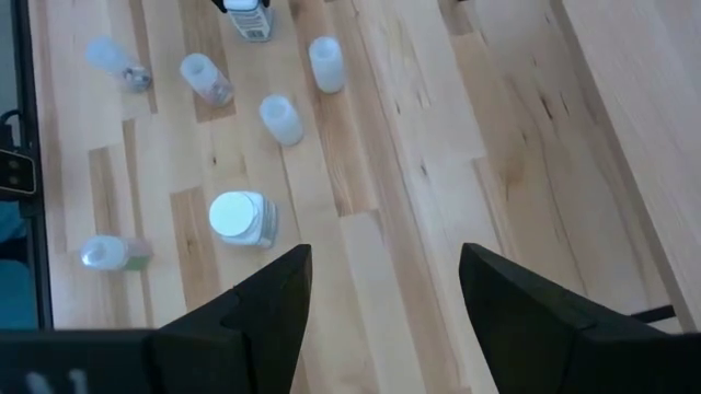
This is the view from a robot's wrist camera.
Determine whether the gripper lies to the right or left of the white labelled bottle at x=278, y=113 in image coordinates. right
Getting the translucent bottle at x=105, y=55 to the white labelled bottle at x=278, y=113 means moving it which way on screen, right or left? right
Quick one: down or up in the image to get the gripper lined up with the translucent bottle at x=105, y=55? up
